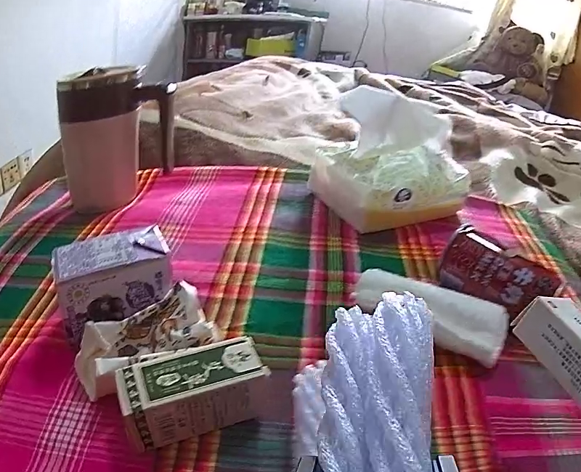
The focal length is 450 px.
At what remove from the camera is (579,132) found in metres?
1.39

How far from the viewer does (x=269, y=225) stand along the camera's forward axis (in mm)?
391

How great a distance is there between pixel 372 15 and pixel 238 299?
2.62 m

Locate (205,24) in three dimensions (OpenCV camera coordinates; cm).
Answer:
(-51.4, -120.7, 229.7)

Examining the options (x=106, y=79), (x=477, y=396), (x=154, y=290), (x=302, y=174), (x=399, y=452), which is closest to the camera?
(x=399, y=452)

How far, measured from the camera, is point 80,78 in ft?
1.19

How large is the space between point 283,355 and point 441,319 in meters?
0.10

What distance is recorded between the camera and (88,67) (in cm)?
158.2

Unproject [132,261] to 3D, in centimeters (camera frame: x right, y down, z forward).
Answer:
(-9.0, 1.0, 24.5)

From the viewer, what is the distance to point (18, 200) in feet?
2.21

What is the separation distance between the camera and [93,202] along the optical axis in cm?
41.4

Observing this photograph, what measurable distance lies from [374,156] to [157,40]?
6.702 feet

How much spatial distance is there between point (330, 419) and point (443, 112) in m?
1.11

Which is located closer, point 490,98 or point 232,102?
point 232,102

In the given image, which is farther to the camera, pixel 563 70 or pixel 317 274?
pixel 563 70

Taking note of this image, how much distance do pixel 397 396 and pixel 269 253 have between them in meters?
0.25

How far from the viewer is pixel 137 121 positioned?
16.16 inches

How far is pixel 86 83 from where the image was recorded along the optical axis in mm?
366

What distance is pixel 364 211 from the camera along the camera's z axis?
0.38 m

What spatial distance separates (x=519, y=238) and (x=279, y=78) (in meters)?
1.00

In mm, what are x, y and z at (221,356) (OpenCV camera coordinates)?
(-34, 56, 208)

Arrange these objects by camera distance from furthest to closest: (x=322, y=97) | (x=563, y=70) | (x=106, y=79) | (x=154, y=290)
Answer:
(x=563, y=70) → (x=322, y=97) → (x=106, y=79) → (x=154, y=290)

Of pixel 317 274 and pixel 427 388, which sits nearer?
pixel 427 388
